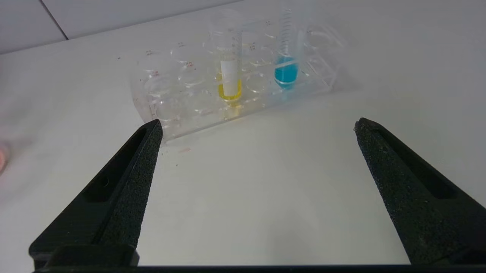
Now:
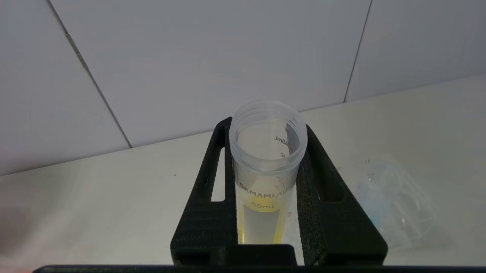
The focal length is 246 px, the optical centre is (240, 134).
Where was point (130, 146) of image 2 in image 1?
[67, 38]
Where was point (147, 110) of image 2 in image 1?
out of view
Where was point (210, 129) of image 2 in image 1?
[147, 20]
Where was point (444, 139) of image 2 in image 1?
[364, 19]
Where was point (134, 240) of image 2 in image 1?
[83, 113]
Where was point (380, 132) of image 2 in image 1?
[312, 16]
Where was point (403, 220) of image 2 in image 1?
[323, 77]
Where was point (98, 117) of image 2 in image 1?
out of view
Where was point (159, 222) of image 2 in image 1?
[106, 97]
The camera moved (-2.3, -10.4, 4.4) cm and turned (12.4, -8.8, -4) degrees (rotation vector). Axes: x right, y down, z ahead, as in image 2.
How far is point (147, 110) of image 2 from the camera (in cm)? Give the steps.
Match in image 1: out of view, so can't triangulate
Estimated depth ~ 38.6 cm
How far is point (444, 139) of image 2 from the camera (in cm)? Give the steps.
Match in image 1: (364, 19)
Lens distortion: small
Corrected for the turn = (364, 19) rotated by (-12.4, 8.8, 4) degrees = (411, 81)
Disparity in y = 81 - 139 = -58 px
Pixels from centre = 81 - 134 = -53 px
Depth = (focal length * move down - pixels from centre * move ahead) / disparity = (246 * (-10.4) - (-53) * 4.4) / (-58) = (-2558.4 - (-233.2)) / (-58) = -2325.2 / (-58) = 40.1 cm
